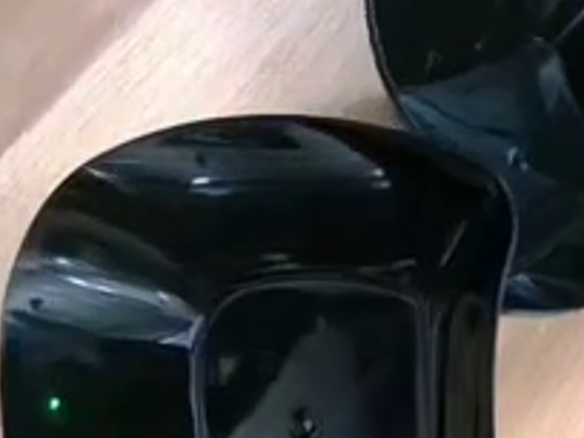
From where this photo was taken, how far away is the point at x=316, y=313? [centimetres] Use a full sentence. Along the camera's viewing axis, the point at x=316, y=313 is 13.0 centimetres out.
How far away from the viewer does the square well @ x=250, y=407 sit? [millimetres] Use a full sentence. The depth of the square well @ x=250, y=407 is 132 millimetres.
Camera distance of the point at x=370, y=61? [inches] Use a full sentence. The point at x=370, y=61 is at a depth of 9.6 inches.
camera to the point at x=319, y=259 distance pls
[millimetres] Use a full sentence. The point at x=319, y=259 is at a depth of 132 millimetres.
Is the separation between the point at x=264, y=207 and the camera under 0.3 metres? Yes.
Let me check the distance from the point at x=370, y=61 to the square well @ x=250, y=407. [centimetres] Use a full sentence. distance from the point at x=370, y=61 to the square well @ x=250, y=407 is roughly 13.2 centimetres
